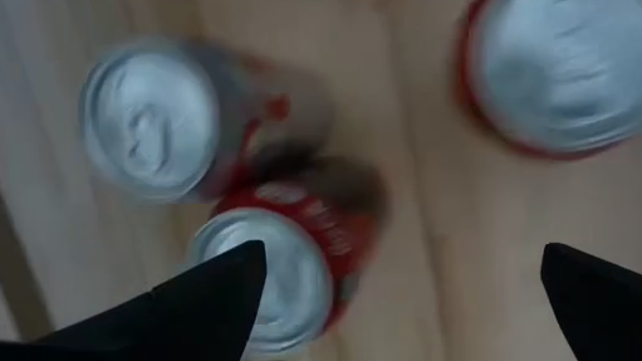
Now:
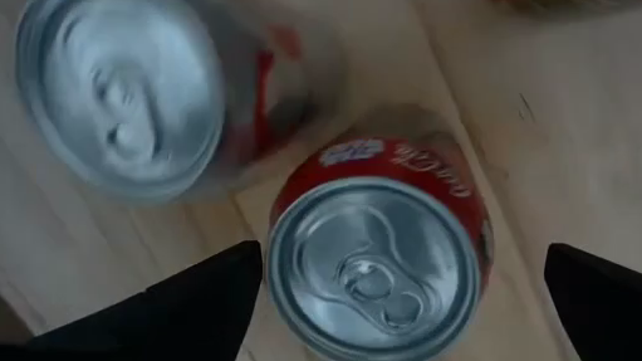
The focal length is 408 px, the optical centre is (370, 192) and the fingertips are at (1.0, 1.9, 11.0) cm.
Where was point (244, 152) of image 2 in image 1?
[223, 181]
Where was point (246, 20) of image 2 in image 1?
[248, 91]
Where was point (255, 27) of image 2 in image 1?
[253, 96]
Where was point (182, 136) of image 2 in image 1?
[182, 162]
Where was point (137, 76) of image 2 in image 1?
[161, 116]
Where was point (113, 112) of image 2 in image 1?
[138, 136]
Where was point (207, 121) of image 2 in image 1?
[202, 155]
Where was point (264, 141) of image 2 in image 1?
[240, 175]
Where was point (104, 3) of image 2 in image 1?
[149, 66]
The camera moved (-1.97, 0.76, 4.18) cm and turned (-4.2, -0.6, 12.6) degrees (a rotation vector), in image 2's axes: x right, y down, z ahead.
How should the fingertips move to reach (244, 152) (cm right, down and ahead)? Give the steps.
Same point in image 1: (223, 181)
Lens distortion: small
Without the rotation = (223, 181) rotated by (4.2, 0.6, -12.6) degrees = (225, 183)
Parallax in y = 183 − 152 = 31 px
Pixels from centre = 183 − 192 = -9 px
Depth = (focal length × move down − pixels from centre × move ahead) ÷ parallax = (408 × 0.76 − (-9) × 4.18) ÷ 31 = (310.08 − (-37.62)) ÷ 31 = 347.7 ÷ 31 = 11.2 cm
Right of the camera = (x − centre x) × depth ÷ focal length = (244 − 370) × 11.2 ÷ 408 = -3.5 cm
Down from the camera = (y − centre y) × depth ÷ focal length = (152 − 192) × 11.2 ÷ 408 = -1.1 cm
Offset = (right, down, depth) − fingertips = (-3.5, -1.1, 11.2) − (1.0, 1.9, 11.0) = (-4.5, -3.0, 0.2) cm
Would closing now pinch that exact spot? no
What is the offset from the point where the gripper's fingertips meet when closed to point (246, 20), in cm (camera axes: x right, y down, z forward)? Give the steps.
Same point in image 1: (248, 91)
Lens distortion: small
Without the rotation = (248, 91) rotated by (4.2, 0.6, -12.6) degrees = (228, 89)
Parallax in y = 89 − 20 = 69 px
Pixels from centre = 89 − 192 = -103 px
Depth = (focal length × move down − pixels from centre × move ahead) ÷ parallax = (408 × 0.76 − (-103) × 4.18) ÷ 69 = (310.08 − (-430.54)) ÷ 69 = 740.62 ÷ 69 = 10.7 cm
Right of the camera = (x − centre x) × depth ÷ focal length = (246 − 370) × 10.7 ÷ 408 = -3.3 cm
Down from the camera = (y − centre y) × depth ÷ focal length = (20 − 192) × 10.7 ÷ 408 = -4.5 cm
Offset = (right, down, depth) − fingertips = (-3.3, -4.5, 10.7) − (1.0, 1.9, 11.0) = (-4.3, -6.4, -0.3) cm
Would closing now pinch that exact spot? no
